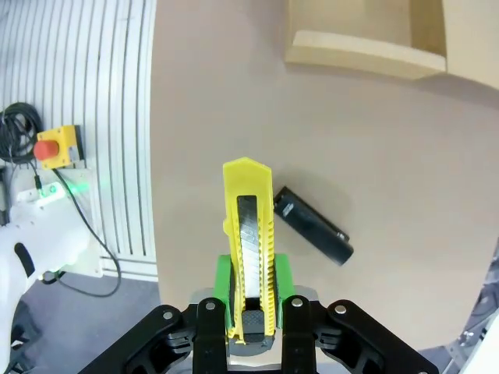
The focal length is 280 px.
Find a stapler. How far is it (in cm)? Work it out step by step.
Location: (312, 227)
Endpoints: (304, 237), (321, 215)
Apparent span = √((321 − 304)² + (237 − 215)²) = 28 px
Physical span ≈ 3.4 cm
Distance = focal length × physical span ÷ apparent span = 280 × 3.4 ÷ 28 = 34.0 cm
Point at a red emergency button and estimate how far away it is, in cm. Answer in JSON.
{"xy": [48, 148], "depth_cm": 40.5}
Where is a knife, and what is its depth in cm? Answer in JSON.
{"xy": [248, 233], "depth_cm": 12.7}
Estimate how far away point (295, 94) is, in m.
0.336
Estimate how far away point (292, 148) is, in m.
0.353
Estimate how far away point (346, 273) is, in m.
0.394
